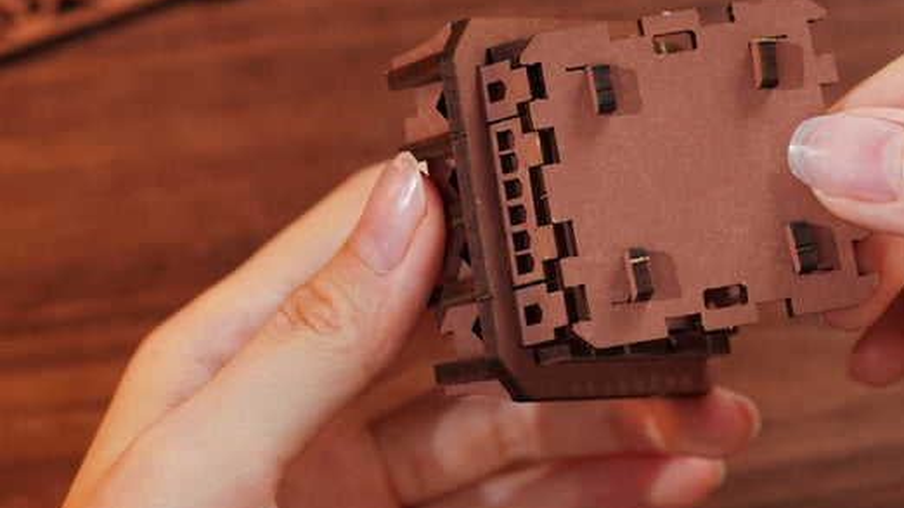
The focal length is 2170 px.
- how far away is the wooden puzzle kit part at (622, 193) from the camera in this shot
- roughly 27.4cm
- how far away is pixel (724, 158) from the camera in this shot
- roughly 27.9cm
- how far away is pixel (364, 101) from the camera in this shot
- roughly 38.6cm
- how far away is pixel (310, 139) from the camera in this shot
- roughly 38.2cm
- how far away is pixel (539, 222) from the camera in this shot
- roughly 27.4cm
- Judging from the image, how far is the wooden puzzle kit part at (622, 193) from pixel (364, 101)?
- roughly 12.2cm
